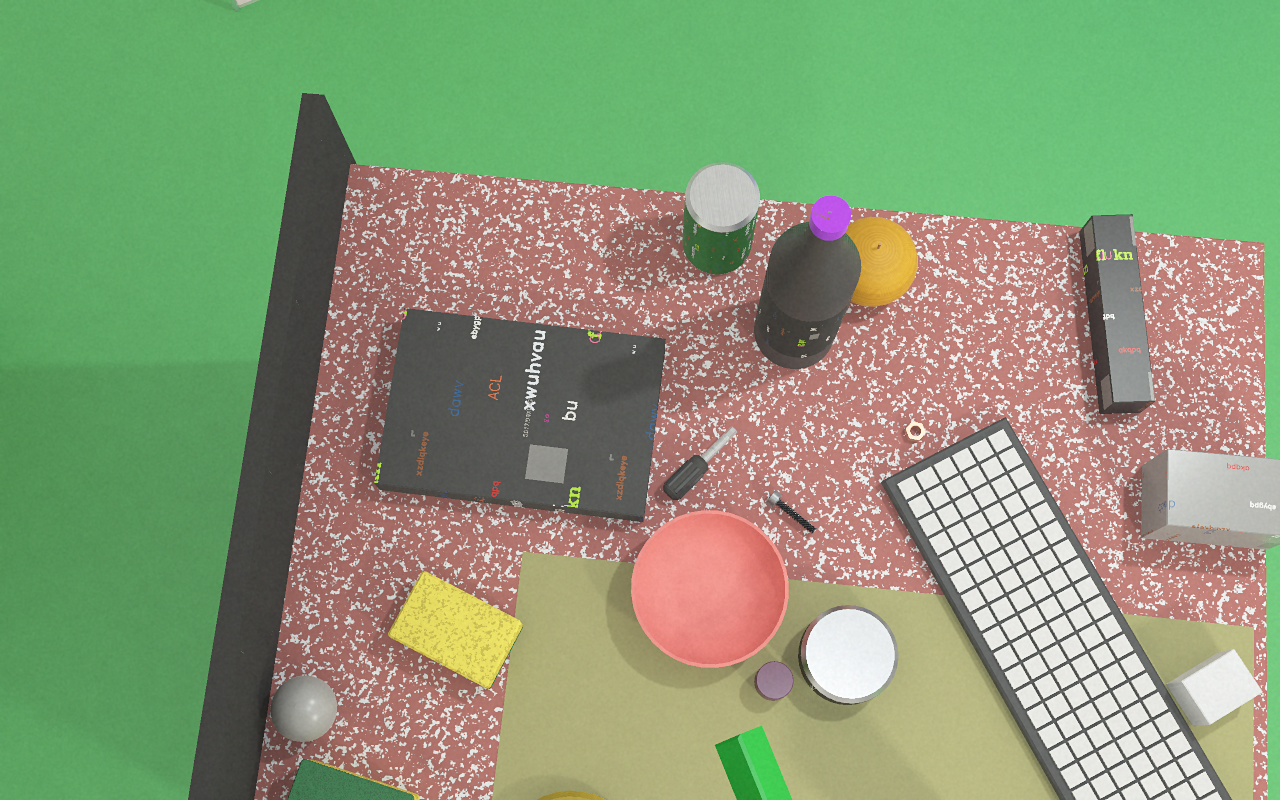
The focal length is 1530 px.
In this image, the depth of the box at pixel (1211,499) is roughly 1.32 meters.
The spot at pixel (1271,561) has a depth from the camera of 2.11 meters.
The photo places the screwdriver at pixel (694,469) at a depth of 1.39 meters.
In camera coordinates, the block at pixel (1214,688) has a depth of 1.31 meters.
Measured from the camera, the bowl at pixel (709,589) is 1.38 meters away.
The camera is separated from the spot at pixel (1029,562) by 1.37 meters.
